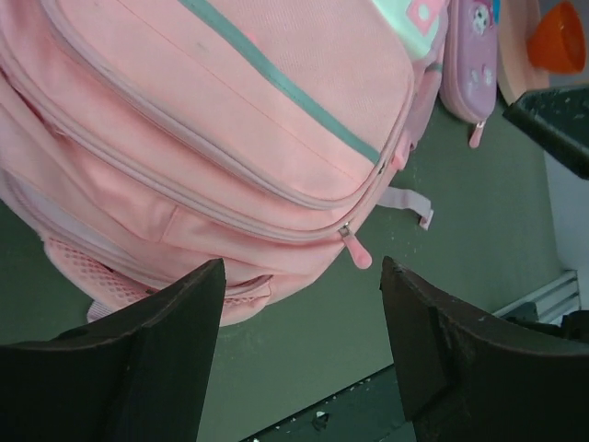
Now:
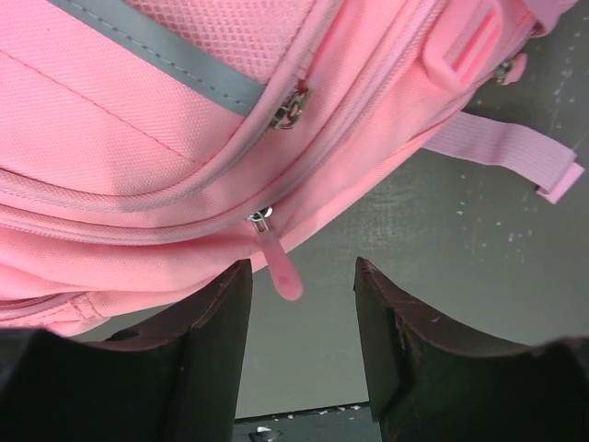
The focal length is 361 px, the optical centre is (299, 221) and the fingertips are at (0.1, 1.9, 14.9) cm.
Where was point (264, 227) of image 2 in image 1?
[348, 232]
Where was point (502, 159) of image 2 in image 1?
[408, 205]
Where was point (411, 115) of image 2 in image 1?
[388, 178]
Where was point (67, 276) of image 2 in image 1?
[271, 262]
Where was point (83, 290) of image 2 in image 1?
[272, 273]
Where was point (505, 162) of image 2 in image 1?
[410, 206]
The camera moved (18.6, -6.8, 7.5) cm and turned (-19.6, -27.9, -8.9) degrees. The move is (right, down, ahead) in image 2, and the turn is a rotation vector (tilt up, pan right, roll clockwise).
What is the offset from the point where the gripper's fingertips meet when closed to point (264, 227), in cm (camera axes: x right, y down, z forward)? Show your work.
Same point in image 1: (348, 232)
Lens distortion: small
Corrected for the turn = (348, 232) rotated by (19.6, 27.9, 8.9) degrees = (576, 117)
Shift in x = 576 − 264 = 312 px
Pixels from centre = 576 − 299 = 277 px
Depth = (focal length × move right − pixels from centre × move ahead) / shift = (361 × 18.6 − 277 × 7.5) / 312 = (6714.6 − 2077.5) / 312 = 4637.1 / 312 = 14.9 cm
Right of the camera = (x − centre x) × depth / focal length = (264 − 299) × 14.9 / 361 = -1.4 cm
Down from the camera = (y − centre y) × depth / focal length = (227 − 221) × 14.9 / 361 = 0.2 cm
Offset = (right, down, depth) − fingertips = (-1.4, 0.2, 14.9) − (0.1, 1.9, 14.9) = (-1.5, -1.7, 0.0) cm
Is that point where the fingertips would close? maybe
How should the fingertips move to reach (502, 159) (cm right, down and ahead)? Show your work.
Same point in image 1: (408, 205)
Lens distortion: small
Corrected for the turn = (408, 205) rotated by (19.6, 27.9, 8.9) degrees = (695, 85)
Shift in x = 695 − 502 = 193 px
Pixels from centre = 695 − 299 = 396 px
Depth = (focal length × move right − pixels from centre × move ahead) / shift = (361 × 18.6 − 396 × 7.5) / 193 = (6714.6 − 2970) / 193 = 3744.6 / 193 = 19.4 cm
Right of the camera ≈ 11.1 cm
Down from the camera ≈ -3.4 cm
Offset = (right, down, depth) − fingertips = (11.1, -3.4, 19.4) − (0.1, 1.9, 14.9) = (11.0, -5.3, 4.5) cm
Is that point where the fingertips would close? no
